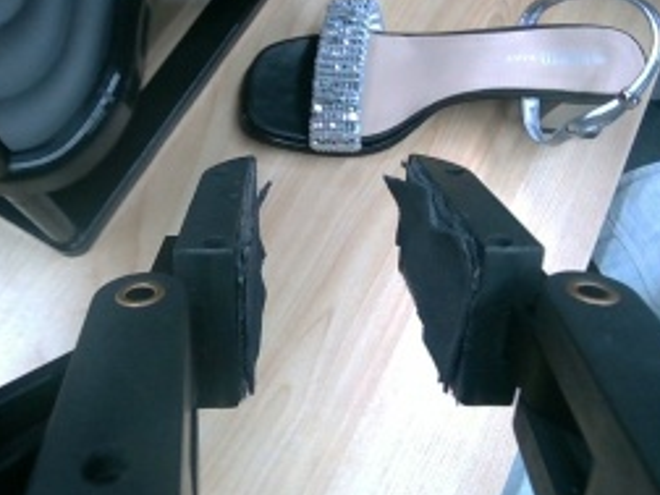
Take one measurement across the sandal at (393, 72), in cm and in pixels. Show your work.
Actual size: about 24.6 cm
Opposite edges: (245, 78), (659, 64)
Apparent size = sqrt((659 - 245)^2 + (78 - 64)^2) = 414 px
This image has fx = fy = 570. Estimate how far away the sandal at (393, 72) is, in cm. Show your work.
Depth = focal length * actual size / apparent size = 570 * 24.6 / 414 = 33.9 cm
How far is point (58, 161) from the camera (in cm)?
24.3
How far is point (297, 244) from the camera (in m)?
0.339
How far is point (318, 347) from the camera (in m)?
0.318
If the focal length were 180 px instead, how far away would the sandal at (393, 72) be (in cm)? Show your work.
Depth = focal length * actual size / apparent size = 180 * 24.6 / 414 = 10.7 cm
